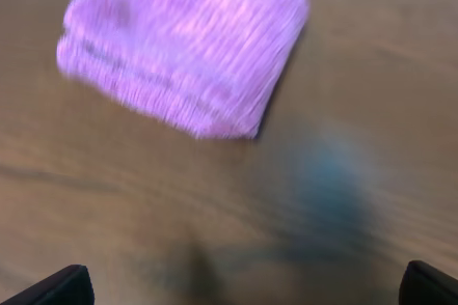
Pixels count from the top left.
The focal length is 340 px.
In the photo, the purple cloth located at (x=179, y=39) is found to the left of the gripper.
Ignoring sideways offset, the purple cloth located at (x=179, y=39) is ahead of the fingertips along the gripper's pointing direction by 0.187 metres.
To point right at the purple cloth located at (x=179, y=39), the image-frame shift for the gripper is up.
